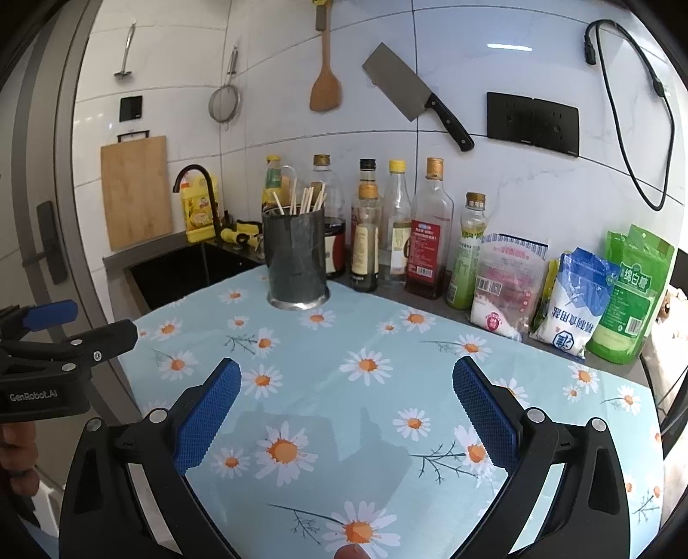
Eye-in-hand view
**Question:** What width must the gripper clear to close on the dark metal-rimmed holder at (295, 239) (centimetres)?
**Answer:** 10.0 cm

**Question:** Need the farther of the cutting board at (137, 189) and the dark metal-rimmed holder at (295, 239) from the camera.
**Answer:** the cutting board

